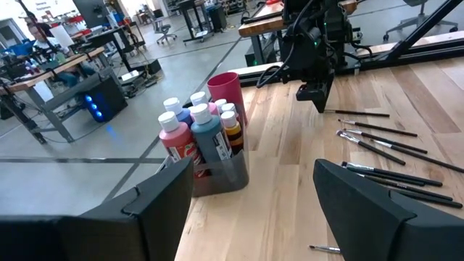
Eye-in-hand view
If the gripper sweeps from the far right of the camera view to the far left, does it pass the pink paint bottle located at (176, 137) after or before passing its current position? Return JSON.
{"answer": "after"}

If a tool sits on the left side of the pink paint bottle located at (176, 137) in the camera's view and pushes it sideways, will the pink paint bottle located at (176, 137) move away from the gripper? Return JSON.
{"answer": "no"}

